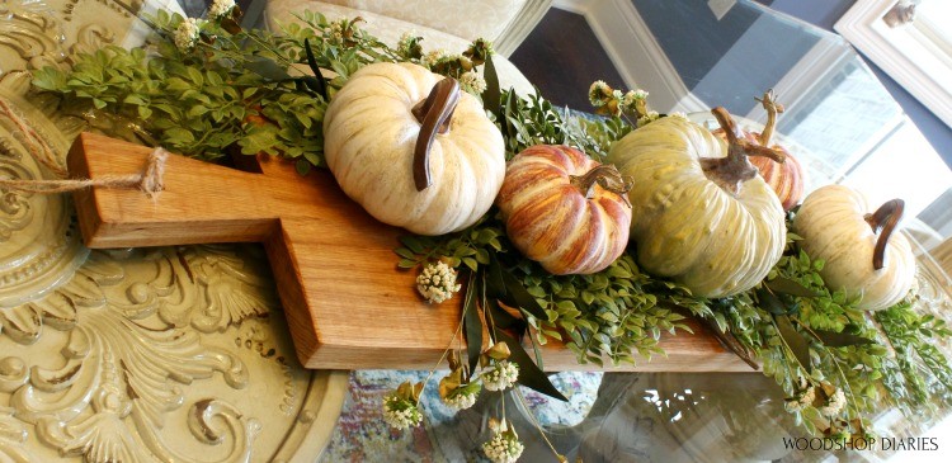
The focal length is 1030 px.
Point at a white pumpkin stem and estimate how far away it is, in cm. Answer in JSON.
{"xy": [433, 126], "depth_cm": 66.2}
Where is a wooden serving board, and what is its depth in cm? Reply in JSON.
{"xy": [311, 260], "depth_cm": 68.3}
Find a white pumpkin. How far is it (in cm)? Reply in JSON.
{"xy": [700, 207], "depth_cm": 79.3}
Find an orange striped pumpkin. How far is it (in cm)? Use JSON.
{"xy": [565, 209], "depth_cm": 73.5}
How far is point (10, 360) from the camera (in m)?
0.583
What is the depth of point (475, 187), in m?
0.703
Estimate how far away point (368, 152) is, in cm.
67.5
